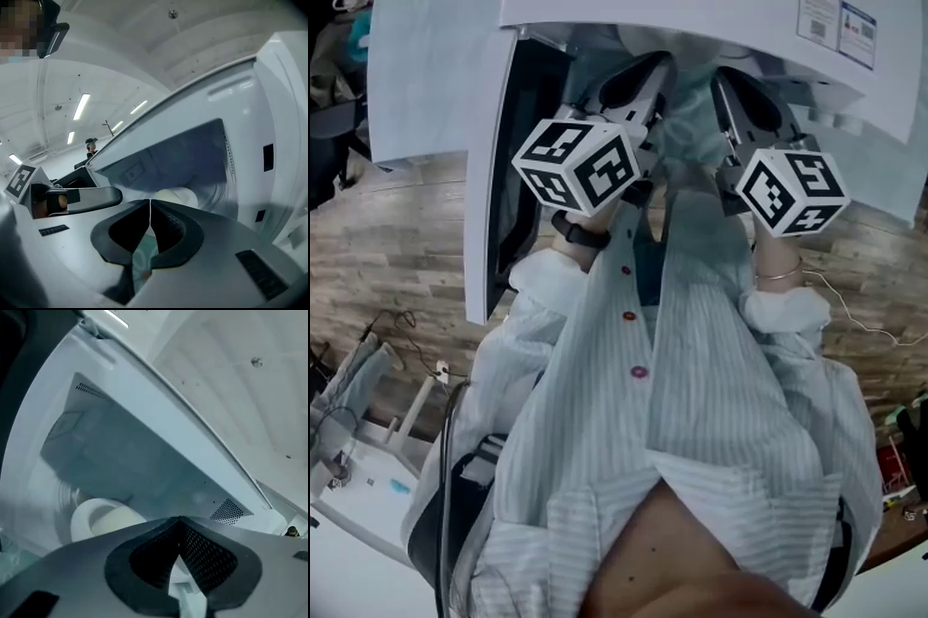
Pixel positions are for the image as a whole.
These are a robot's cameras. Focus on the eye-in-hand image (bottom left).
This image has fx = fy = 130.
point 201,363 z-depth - 9.8 feet
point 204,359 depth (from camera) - 9.1 feet
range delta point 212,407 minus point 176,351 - 4.3 feet
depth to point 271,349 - 4.3 feet
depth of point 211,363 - 9.0 feet
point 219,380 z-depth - 10.1 feet
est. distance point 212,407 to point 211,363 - 6.4 feet
